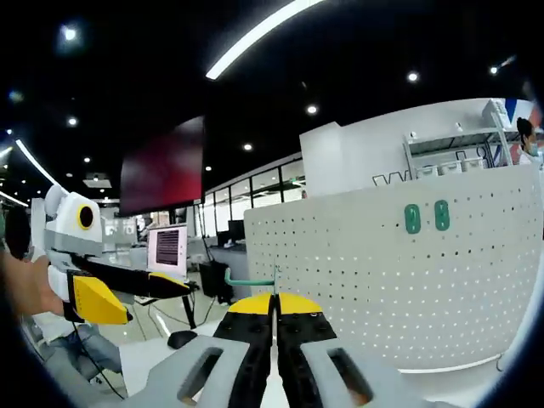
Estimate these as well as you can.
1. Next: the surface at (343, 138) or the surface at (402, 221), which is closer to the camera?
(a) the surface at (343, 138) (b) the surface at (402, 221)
(b)
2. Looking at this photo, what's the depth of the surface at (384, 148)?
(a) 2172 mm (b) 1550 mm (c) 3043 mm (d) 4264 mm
(a)
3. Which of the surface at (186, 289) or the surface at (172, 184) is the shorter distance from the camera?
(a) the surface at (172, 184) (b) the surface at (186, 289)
(b)
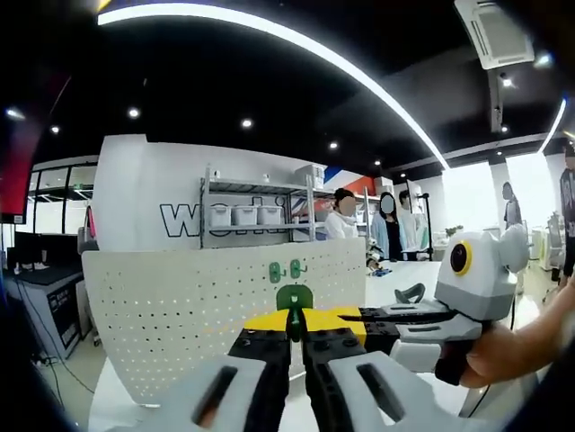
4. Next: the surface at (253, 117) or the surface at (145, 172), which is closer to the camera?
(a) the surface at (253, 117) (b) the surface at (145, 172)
(b)
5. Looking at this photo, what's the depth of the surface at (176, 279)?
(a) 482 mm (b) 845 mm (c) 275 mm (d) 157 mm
(c)
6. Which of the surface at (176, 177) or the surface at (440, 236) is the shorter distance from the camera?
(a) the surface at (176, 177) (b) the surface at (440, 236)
(a)
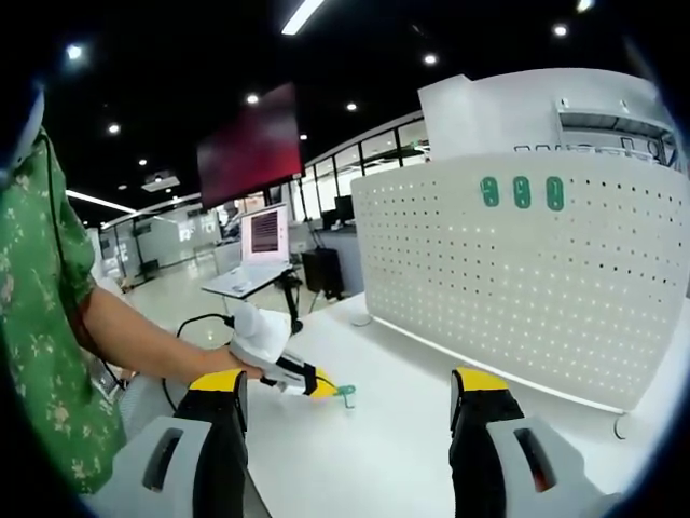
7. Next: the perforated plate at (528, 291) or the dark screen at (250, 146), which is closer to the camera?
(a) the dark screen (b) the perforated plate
(b)
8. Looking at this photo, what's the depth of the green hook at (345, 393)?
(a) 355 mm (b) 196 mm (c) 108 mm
(a)
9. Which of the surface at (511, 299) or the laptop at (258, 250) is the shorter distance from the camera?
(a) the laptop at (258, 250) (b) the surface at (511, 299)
(b)
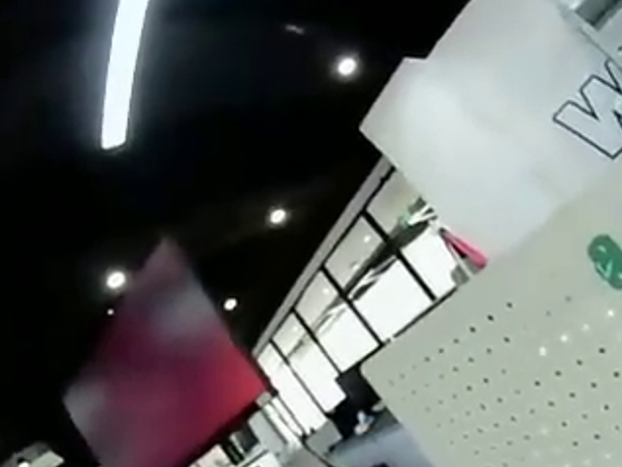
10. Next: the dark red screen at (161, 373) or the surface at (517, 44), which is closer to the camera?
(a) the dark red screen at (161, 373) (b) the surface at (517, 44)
(a)
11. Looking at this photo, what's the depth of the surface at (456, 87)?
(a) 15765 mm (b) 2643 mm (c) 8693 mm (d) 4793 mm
(b)
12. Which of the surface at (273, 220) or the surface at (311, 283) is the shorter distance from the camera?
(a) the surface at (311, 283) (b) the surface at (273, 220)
(b)
